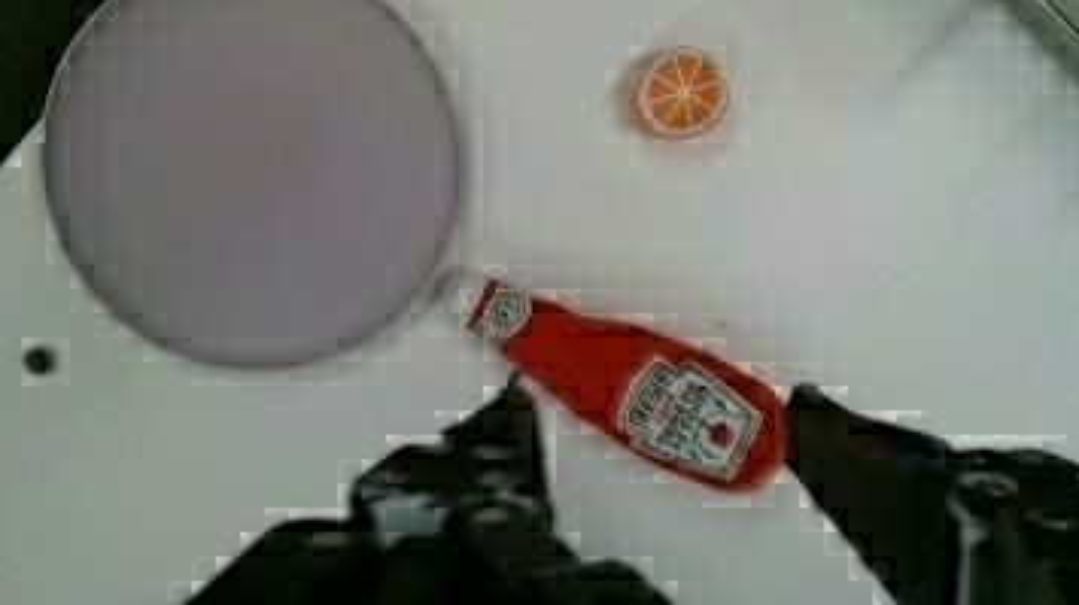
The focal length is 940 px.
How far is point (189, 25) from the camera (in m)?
0.550
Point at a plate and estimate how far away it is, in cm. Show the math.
Location: (250, 156)
Edges: (44, 158), (460, 158)
Span in pixels = 460 - 44 = 416 px
True span ≈ 24.3 cm
Distance from the camera = focal length * true span / span in pixels = 940 * 24.3 / 416 = 54.9 cm
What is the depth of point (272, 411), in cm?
57.3
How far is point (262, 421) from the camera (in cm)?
57.3
